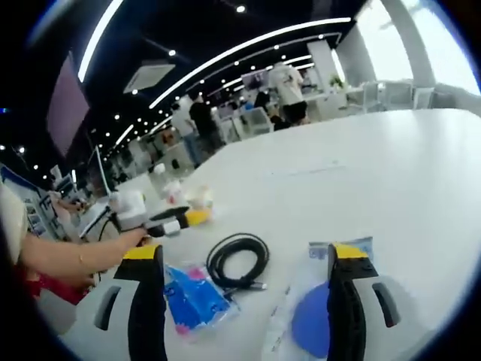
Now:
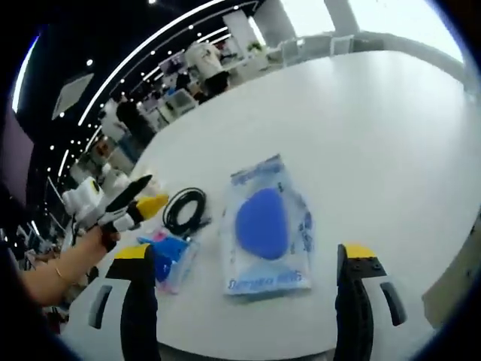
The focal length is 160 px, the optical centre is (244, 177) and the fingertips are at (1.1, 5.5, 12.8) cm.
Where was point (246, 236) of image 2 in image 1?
[303, 329]
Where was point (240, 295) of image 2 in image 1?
out of view
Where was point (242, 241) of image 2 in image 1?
[294, 332]
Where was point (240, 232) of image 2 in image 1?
[296, 321]
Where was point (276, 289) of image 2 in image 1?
out of view
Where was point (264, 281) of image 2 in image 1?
out of view
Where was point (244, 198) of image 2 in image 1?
[317, 280]
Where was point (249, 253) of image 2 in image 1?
[297, 347]
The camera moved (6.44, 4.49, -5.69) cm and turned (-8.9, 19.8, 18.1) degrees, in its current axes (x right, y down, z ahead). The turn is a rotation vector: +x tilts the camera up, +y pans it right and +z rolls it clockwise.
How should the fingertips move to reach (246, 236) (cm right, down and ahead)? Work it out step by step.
In image 1: (303, 329)
Lens distortion: too large to triangulate
Depth ≈ 20.9 cm
Right of the camera ≈ 0.4 cm
Down from the camera ≈ 8.1 cm
Offset = (right, down, depth) - fingertips = (0.4, 8.1, 20.9) - (1.1, 5.5, 12.8) = (-0.7, 2.6, 8.1) cm
Between the fingers? no
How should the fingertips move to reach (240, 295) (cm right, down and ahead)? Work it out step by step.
In image 1: out of view, so can't triangulate
Depth ≈ 16.3 cm
Right of the camera ≈ -0.5 cm
Down from the camera ≈ 15.2 cm
Offset = (right, down, depth) - fingertips = (-0.5, 15.2, 16.3) - (1.1, 5.5, 12.8) = (-1.6, 9.7, 3.5) cm
Between the fingers? no
